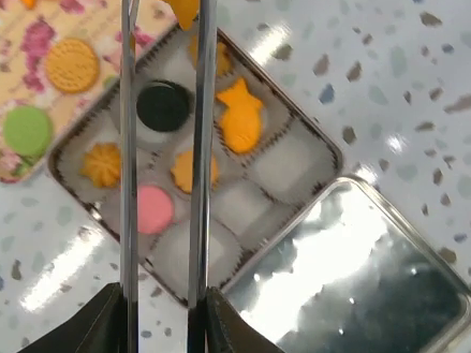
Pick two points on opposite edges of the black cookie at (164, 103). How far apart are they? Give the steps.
Physical size: about 4.4 cm
Opposite edges: (164, 81), (164, 132)
Size in the image = 132 - 81 = 51 px
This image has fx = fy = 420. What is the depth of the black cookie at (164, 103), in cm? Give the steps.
Depth = focal length * physical size / size in the image = 420 * 4.4 / 51 = 36.2 cm
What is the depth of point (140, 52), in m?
0.381
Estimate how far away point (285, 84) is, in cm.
38.3
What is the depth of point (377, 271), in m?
0.386
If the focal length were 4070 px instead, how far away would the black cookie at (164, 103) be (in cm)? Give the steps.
Depth = focal length * physical size / size in the image = 4070 * 4.4 / 51 = 351.1 cm
